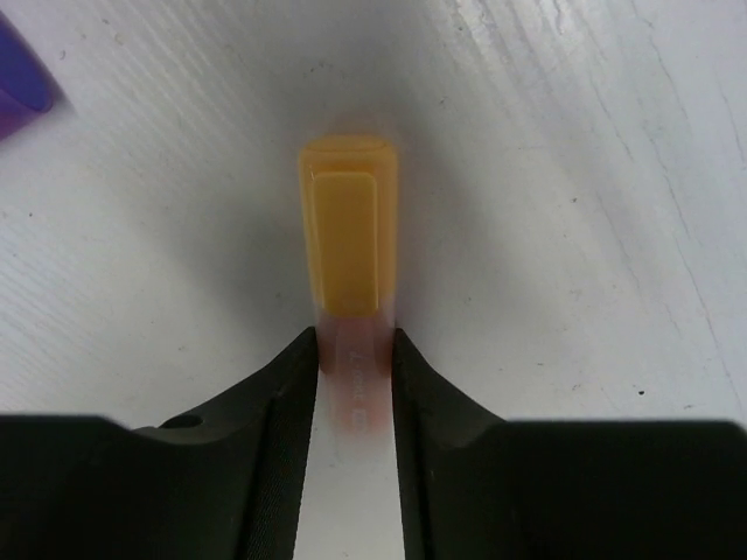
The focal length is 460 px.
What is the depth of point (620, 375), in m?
0.156
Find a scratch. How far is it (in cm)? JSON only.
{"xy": [689, 268], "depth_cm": 13.0}
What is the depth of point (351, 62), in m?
0.102
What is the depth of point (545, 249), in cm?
12.8
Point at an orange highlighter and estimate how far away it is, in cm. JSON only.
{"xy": [348, 172], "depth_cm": 10.0}
